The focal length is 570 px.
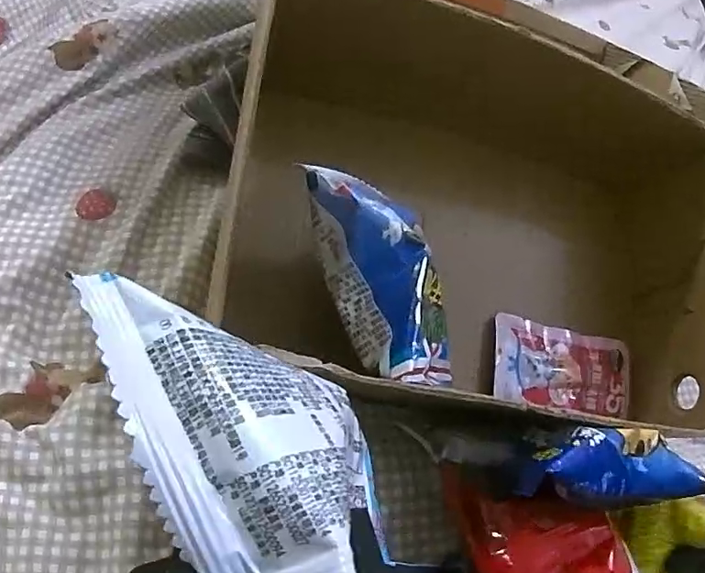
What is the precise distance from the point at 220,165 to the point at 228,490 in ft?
0.885

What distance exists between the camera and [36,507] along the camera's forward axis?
0.631ft

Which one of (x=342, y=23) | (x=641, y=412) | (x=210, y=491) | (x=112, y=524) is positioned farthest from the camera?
(x=641, y=412)

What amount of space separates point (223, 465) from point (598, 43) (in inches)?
19.13

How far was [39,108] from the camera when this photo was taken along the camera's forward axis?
0.310 metres

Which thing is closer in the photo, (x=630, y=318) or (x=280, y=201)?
(x=280, y=201)

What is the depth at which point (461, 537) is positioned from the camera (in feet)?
0.776

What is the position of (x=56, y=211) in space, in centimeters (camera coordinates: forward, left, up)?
(27.8, 15.9, 4.6)

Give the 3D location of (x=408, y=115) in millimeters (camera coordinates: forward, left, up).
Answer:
(338, -36, 105)

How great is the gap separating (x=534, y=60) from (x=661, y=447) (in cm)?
19.8

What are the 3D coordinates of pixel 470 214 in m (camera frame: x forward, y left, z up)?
(0.340, -0.072, 0.045)

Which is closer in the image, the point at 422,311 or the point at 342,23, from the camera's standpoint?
the point at 422,311

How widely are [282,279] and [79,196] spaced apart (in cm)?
12.5

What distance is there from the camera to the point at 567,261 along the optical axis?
352mm

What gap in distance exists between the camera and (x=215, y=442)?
0.098 metres

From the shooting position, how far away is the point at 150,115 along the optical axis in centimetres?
34.3

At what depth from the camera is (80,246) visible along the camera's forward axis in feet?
0.895

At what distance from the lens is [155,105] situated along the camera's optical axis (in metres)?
0.350

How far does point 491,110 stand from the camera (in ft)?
1.055

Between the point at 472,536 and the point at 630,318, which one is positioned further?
the point at 630,318

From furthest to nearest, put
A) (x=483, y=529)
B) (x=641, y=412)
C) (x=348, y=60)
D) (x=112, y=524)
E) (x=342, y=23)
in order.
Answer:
(x=641, y=412) → (x=348, y=60) → (x=342, y=23) → (x=483, y=529) → (x=112, y=524)

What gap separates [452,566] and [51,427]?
0.190m

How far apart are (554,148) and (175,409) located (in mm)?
319
